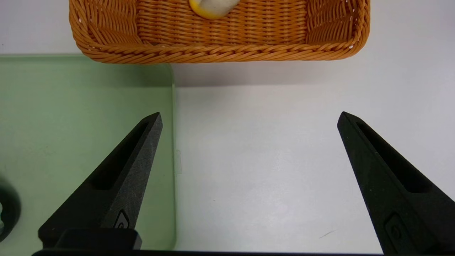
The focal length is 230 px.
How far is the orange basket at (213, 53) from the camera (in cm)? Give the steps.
Actual size ≈ 29.0 cm
Edge pixels: (72, 32), (369, 32)
Apparent size = 369 - 72 = 297 px
Depth = focal length × actual size / apparent size = 230 × 29.0 / 297 = 22.5 cm
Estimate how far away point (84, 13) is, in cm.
22.0
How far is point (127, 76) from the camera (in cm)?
30.6
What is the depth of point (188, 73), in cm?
31.3
